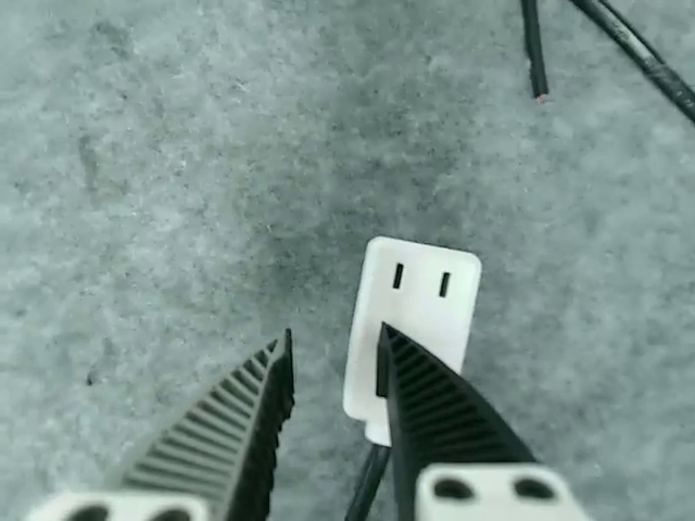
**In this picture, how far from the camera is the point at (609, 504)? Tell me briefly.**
About 16.7 cm.

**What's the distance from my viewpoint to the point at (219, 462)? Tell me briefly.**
8.3 cm from the camera.

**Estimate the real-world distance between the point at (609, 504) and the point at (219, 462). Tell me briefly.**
14.9 cm or so.

